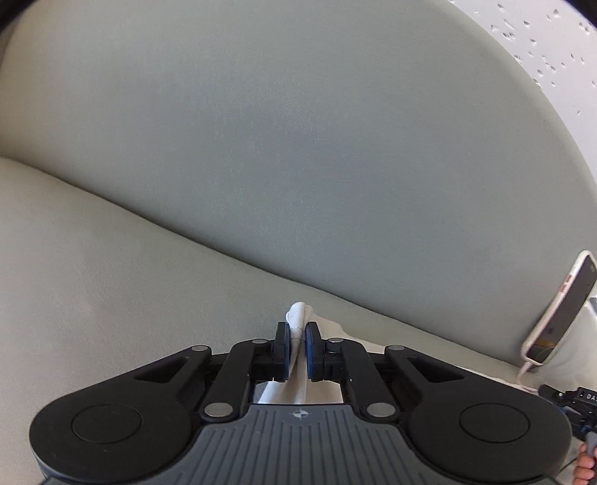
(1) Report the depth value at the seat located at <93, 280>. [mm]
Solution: Somewhere near 146 millimetres.
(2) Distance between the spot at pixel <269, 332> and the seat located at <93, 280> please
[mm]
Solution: roughly 127 millimetres
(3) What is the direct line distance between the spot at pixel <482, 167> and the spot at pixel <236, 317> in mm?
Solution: ~247 millimetres
